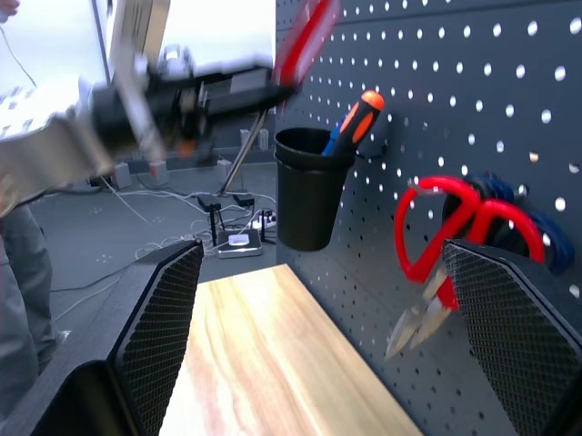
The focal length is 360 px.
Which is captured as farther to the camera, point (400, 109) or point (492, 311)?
point (400, 109)

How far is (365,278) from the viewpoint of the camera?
43.9 centimetres

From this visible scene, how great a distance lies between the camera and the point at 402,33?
0.30 meters

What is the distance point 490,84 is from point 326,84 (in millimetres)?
228

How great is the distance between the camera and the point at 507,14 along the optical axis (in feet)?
0.69

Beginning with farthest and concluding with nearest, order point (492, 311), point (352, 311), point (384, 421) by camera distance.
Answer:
point (352, 311) > point (384, 421) > point (492, 311)

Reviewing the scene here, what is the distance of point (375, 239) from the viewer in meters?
0.39

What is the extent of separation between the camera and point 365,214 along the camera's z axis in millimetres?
403

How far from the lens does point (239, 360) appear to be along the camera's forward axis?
463 mm

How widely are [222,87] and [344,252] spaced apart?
0.968ft

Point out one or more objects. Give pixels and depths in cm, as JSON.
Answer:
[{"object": "orange screwdriver", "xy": [360, 113], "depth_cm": 31.9}]

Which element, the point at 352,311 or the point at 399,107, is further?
the point at 352,311

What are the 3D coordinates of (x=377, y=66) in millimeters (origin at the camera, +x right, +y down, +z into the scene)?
(86, -139, 333)

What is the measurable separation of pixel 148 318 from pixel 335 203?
32.9 cm

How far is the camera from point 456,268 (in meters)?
0.10

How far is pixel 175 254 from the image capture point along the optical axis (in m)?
0.09

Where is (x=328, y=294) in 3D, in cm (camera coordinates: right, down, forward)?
(6.7, 12.2, 55.6)

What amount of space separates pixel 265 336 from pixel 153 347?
0.46 m
